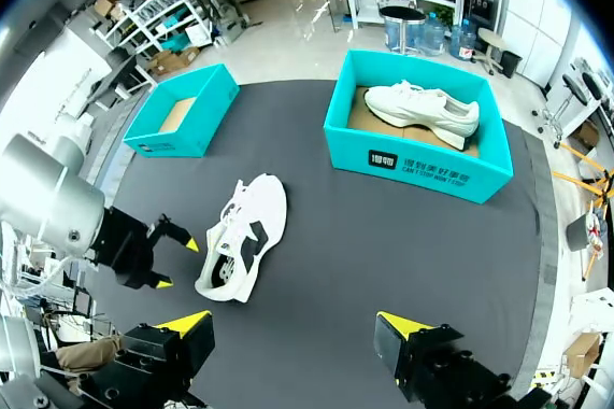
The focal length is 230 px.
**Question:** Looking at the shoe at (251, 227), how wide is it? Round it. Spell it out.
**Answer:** twelve centimetres

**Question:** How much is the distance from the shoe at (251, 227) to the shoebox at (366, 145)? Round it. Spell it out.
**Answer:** twenty-seven centimetres

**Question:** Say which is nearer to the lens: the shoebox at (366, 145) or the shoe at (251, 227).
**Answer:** the shoebox

